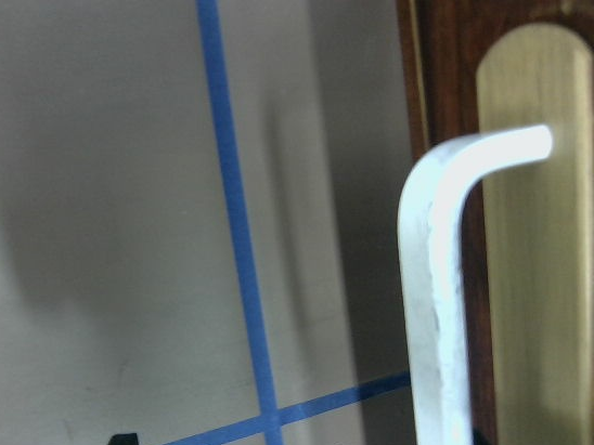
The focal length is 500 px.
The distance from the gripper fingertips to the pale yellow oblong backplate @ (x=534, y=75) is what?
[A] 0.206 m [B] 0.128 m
B
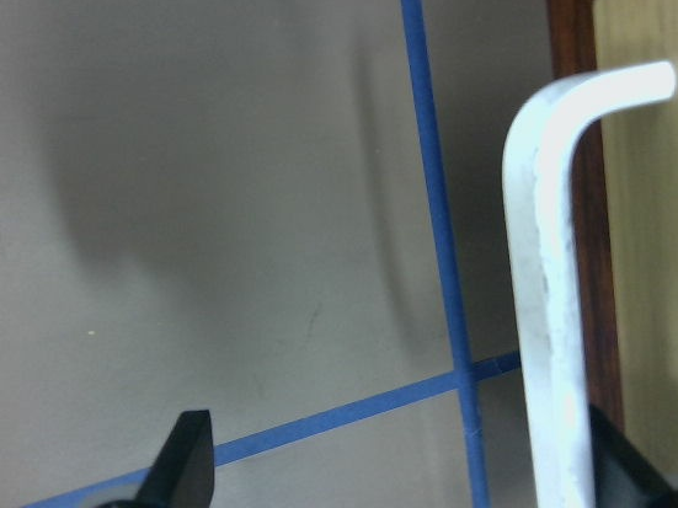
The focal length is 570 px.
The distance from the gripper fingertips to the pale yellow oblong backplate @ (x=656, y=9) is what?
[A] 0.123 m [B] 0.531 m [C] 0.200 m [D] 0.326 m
A
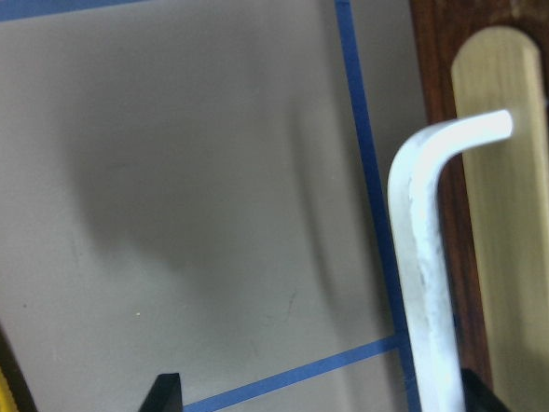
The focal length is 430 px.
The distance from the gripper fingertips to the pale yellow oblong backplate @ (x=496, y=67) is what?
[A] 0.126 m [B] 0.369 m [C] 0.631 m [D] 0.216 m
A
